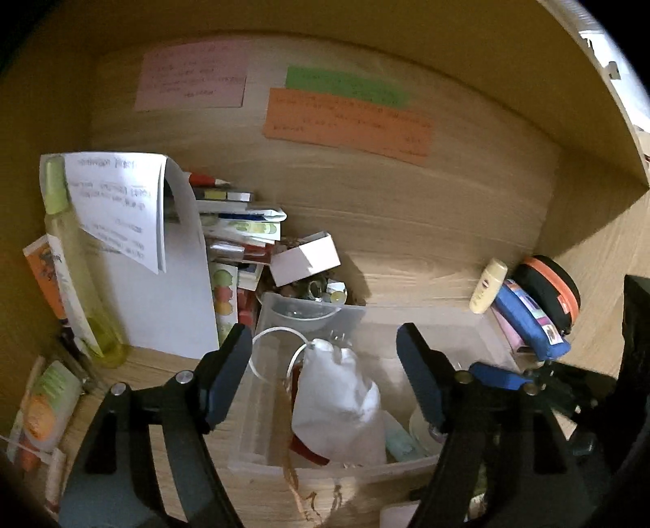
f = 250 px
Point [429, 177] lies at roughly 0.299 metres from the camera.
Looking through the camera, point [318, 214] is about 0.308 metres away.
Between point [358, 154] and point [478, 263], the object deeper in the scene is point [478, 263].
The distance from the camera to point [529, 165] is 0.293 metres.
The estimated depth of point [306, 335] from the camera is 0.263 metres.
In this image, the depth of point [321, 165] is roughly 0.279 metres.
